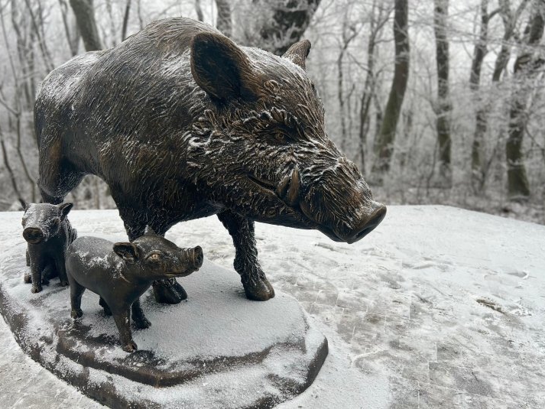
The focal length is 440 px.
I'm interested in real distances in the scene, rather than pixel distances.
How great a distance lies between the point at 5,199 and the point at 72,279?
11.8 m

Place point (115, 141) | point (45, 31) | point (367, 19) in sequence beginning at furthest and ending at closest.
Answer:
point (45, 31) > point (367, 19) > point (115, 141)

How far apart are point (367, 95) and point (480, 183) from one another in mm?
5111

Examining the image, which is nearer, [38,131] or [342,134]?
[38,131]

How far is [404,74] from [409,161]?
3.16 m

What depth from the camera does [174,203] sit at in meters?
2.39

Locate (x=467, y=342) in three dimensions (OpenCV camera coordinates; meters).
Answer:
(1.38, 0.98, 3.09)

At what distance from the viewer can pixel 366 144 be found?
14405 mm

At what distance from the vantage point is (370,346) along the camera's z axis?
293 cm

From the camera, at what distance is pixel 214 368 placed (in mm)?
2320

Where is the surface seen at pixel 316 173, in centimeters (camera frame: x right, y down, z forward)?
(19, -14, 193)

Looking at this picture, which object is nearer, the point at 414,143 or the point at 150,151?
the point at 150,151

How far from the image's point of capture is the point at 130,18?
543 inches

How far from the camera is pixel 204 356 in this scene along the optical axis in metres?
2.36

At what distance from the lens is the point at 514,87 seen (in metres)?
8.79

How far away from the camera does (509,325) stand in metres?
3.40

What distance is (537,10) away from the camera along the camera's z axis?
8.85m

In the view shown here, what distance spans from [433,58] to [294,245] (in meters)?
17.1

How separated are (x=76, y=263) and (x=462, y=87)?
37.4 ft

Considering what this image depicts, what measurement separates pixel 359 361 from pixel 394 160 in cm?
1068

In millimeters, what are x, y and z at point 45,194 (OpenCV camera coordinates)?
(-1777, -78, 3431)

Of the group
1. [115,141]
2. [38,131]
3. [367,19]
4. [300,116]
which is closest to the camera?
[300,116]
